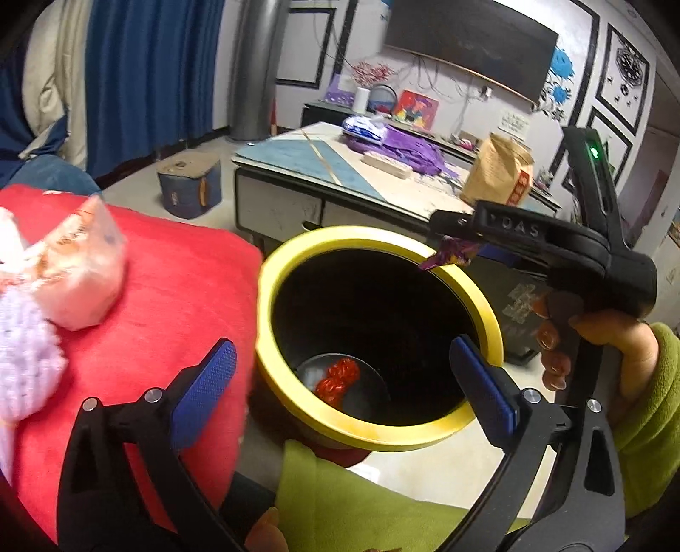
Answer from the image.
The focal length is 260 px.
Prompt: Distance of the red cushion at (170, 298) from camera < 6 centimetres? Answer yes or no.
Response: No

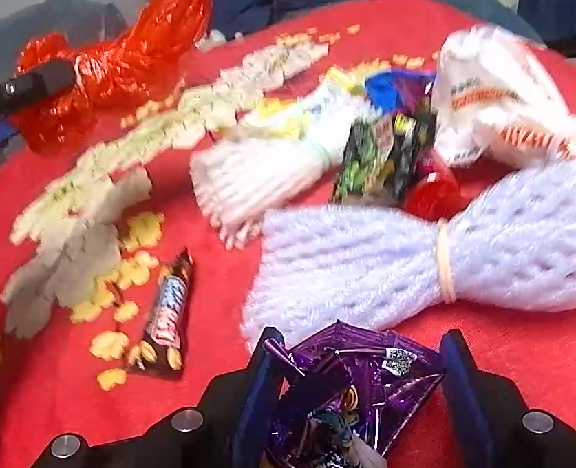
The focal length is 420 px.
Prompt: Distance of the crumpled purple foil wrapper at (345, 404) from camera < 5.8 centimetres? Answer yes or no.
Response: No

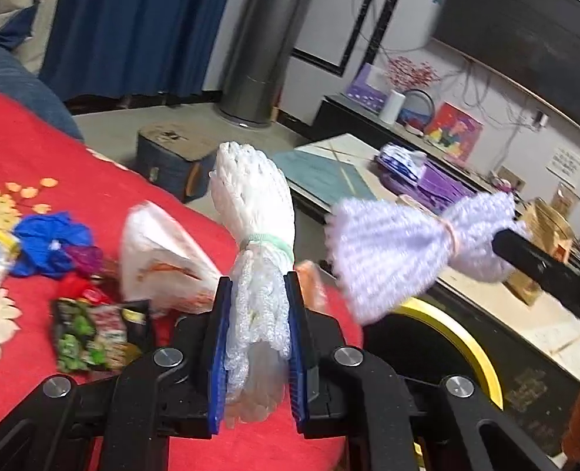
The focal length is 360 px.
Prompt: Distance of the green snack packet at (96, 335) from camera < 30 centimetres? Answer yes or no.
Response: Yes

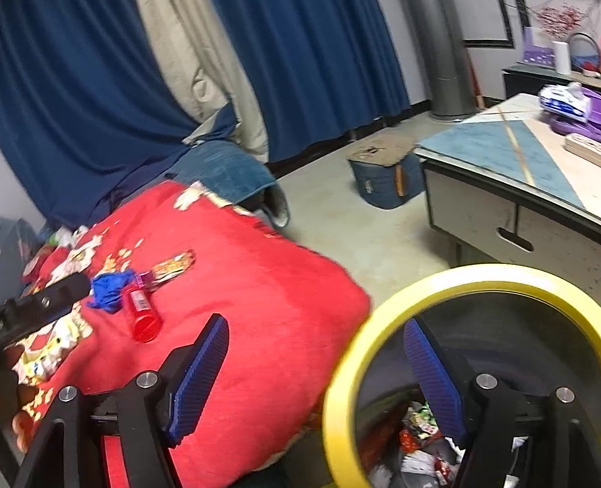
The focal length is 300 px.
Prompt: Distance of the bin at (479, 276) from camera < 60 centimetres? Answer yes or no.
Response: Yes

